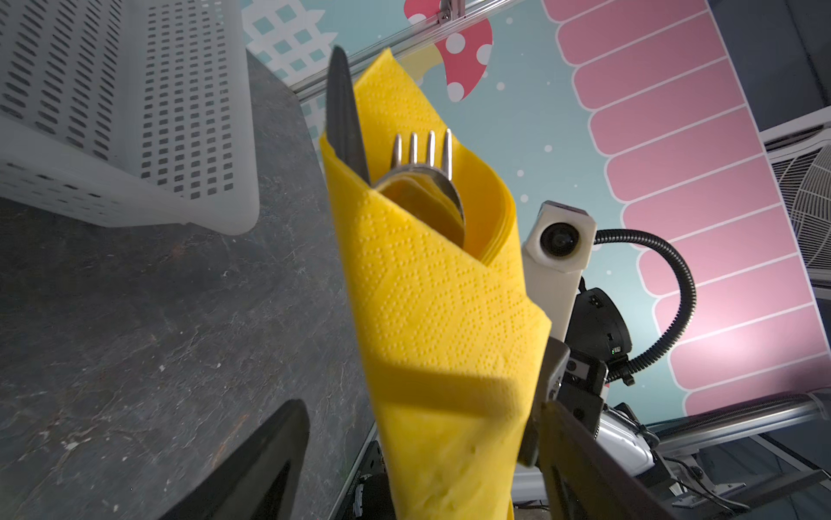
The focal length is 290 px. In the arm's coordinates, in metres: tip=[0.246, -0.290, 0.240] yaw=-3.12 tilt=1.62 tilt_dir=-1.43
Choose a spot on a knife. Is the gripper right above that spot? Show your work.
Knife: pixel (342, 113)
Spot straight below the gripper: (418, 419)
Error right in the image ≈ -0.087 m
Error up in the image ≈ 0.013 m
Image right, in the arm's axes = (cos(yaw), sin(yaw)) = (cos(-3.12), sin(-3.12)) = (-1.000, -0.022)
Image up, in the arm's axes = (-sin(yaw), cos(yaw)) = (0.022, -1.000)
Move = error right × image right + error up × image up = -0.087 × (-1.000, -0.022) + 0.013 × (0.022, -1.000) = (0.087, -0.011) m
Target = tip + move = (0.246, -0.290) + (0.087, -0.011) = (0.333, -0.301) m
Length of the move = √(0.087² + (-0.011)²) = 0.088 m
Lined up (within 0.02 m)? 0.088 ≥ 0.02, so no
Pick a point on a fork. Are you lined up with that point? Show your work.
Fork: pixel (448, 158)
Spot straight below the gripper: (418, 419)
Error right in the image ≈ -0.064 m (as if seen from straight overhead; perspective puts the point's pixel right of the landing spot)
Error up in the image ≈ 0.028 m
Image right, in the arm's axes = (cos(yaw), sin(yaw)) = (cos(-3.12), sin(-3.12)) = (-1.000, -0.022)
Image up, in the arm's axes = (-sin(yaw), cos(yaw)) = (0.022, -1.000)
Move = error right × image right + error up × image up = -0.064 × (-1.000, -0.022) + 0.028 × (0.022, -1.000) = (0.065, -0.027) m
Target = tip + move = (0.246, -0.290) + (0.065, -0.027) = (0.311, -0.317) m
Length of the move = √(0.065² + (-0.027)²) = 0.070 m
Lined up (within 0.02 m)? 0.070 ≥ 0.02, so no
